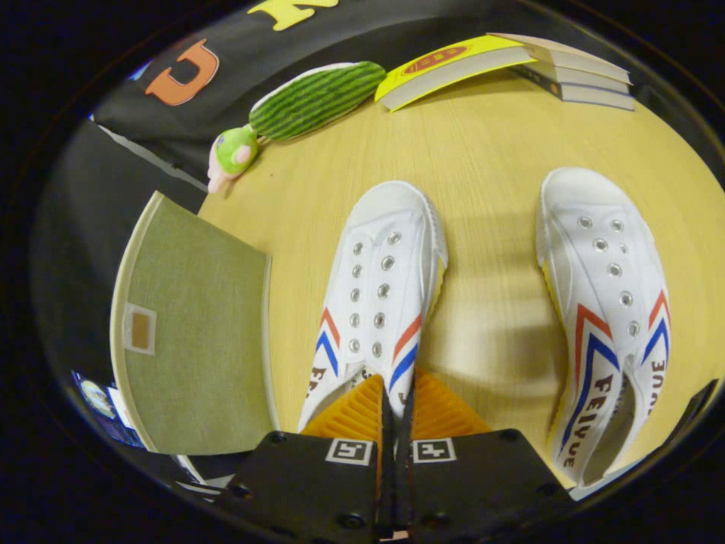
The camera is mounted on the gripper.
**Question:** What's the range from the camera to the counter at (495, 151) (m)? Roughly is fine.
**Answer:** 0.20

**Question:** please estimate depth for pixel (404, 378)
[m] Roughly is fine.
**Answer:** 0.12

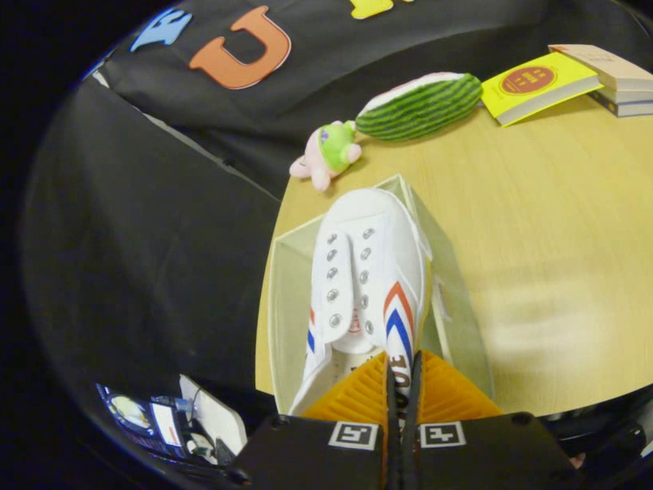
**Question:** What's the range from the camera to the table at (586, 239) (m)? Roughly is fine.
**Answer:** 0.22

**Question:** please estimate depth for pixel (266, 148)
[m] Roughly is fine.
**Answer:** 0.94

